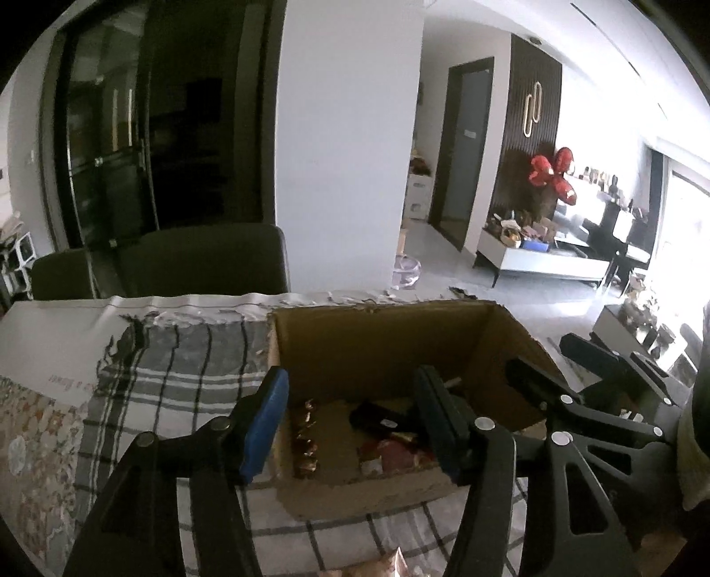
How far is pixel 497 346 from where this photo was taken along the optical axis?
0.868 feet

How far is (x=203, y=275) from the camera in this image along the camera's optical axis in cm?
51.3

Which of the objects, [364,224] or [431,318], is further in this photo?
[364,224]

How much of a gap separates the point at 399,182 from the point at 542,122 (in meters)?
1.861

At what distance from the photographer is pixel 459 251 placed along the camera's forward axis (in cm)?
265.1

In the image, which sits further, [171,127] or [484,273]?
[484,273]

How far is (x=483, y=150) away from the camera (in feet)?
6.763

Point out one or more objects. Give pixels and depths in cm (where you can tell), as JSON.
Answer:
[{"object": "open cardboard box", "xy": [377, 346], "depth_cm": 26.6}, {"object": "snack packet", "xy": [391, 565]}, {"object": "checked cloth", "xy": [186, 368], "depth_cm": 33.6}, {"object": "white pillar", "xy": [346, 155], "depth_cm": 105.1}]

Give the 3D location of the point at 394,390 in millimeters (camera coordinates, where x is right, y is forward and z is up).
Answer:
(51, 314, -107)

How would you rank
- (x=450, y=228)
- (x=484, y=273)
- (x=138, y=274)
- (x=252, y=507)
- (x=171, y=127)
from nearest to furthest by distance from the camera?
1. (x=252, y=507)
2. (x=138, y=274)
3. (x=171, y=127)
4. (x=484, y=273)
5. (x=450, y=228)

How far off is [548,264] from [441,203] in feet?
5.066

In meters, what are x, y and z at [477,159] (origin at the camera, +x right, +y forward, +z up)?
(1.237, 2.226, 1.402)

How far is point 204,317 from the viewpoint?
16.95 inches

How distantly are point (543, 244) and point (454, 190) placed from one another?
4.226ft

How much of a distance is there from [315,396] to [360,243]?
1093 millimetres

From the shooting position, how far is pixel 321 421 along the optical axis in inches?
11.29

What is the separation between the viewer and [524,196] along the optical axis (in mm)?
2016

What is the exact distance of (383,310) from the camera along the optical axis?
0.801 ft
